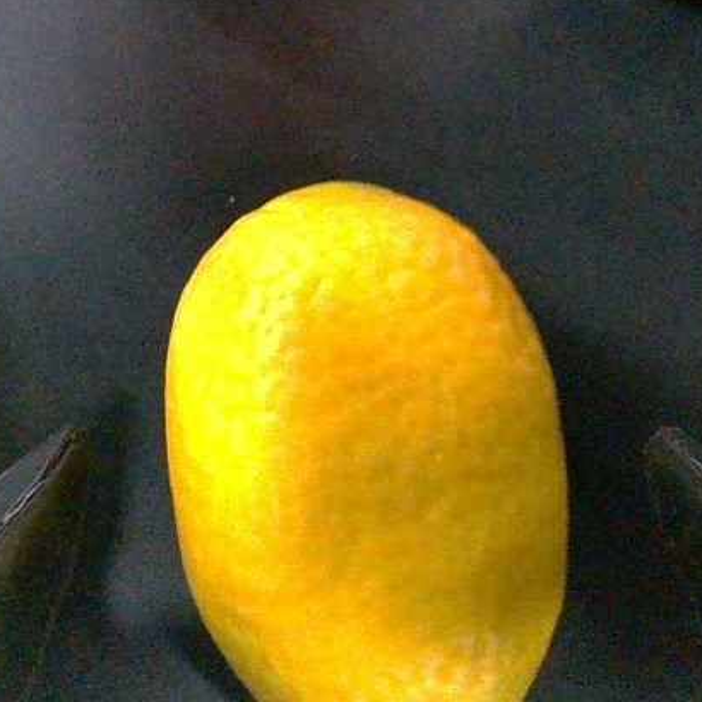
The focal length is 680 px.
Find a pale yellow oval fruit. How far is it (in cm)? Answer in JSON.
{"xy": [365, 432], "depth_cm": 7.7}
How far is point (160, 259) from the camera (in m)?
0.13
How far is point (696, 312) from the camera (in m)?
0.14
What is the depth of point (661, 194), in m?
0.15
